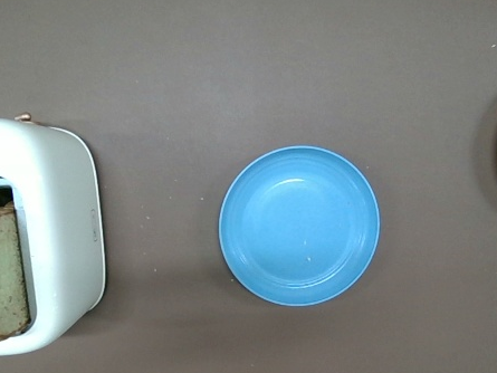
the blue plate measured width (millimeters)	198
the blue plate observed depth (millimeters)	550
